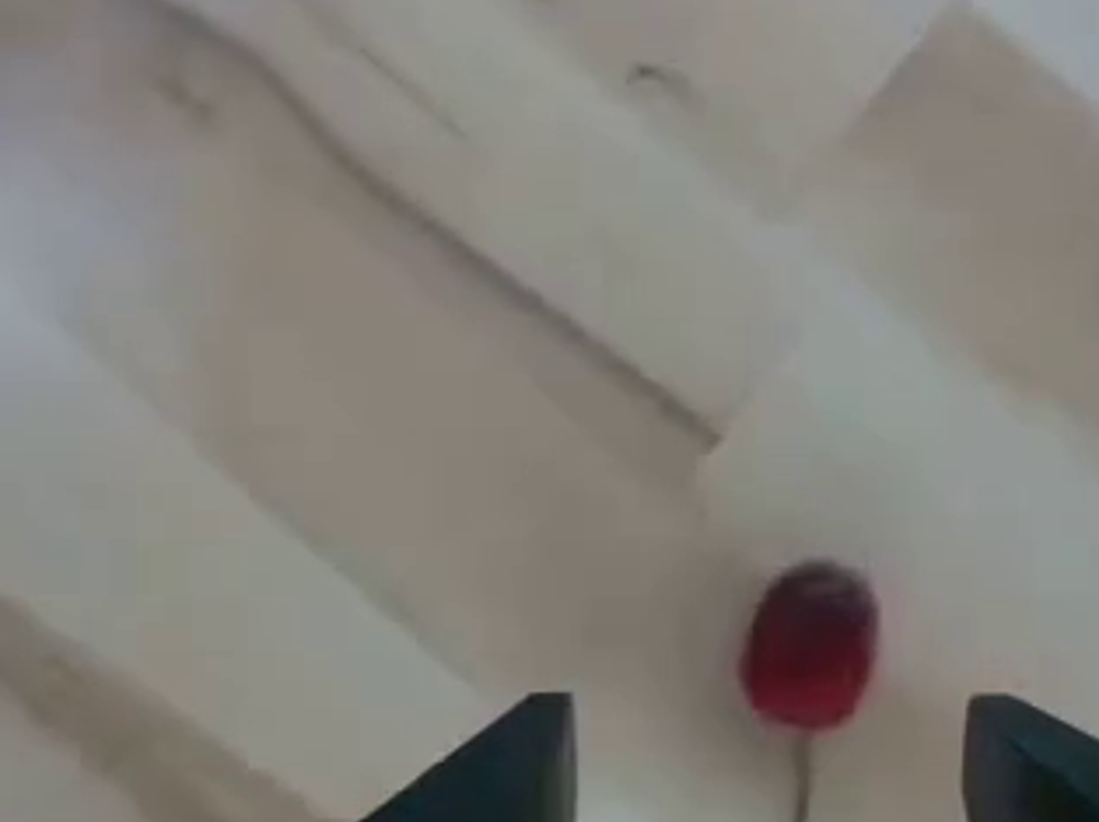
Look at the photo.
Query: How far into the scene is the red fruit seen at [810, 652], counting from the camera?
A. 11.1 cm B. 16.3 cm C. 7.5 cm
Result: B
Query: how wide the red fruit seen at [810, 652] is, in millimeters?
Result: 18 mm
